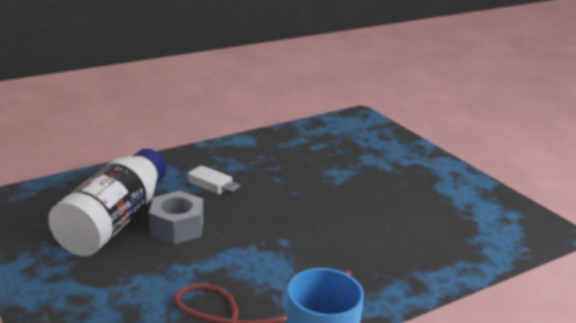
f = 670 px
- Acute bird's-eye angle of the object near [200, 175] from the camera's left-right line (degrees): 34°
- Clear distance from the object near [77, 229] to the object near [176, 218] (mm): 6 millimeters
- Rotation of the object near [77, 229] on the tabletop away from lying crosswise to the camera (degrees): 70°
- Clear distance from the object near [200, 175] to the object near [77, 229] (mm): 25 millimeters
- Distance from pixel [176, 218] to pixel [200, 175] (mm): 87 millimeters
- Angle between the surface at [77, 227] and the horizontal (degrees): 90°
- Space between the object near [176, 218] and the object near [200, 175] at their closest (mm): 40 millimeters
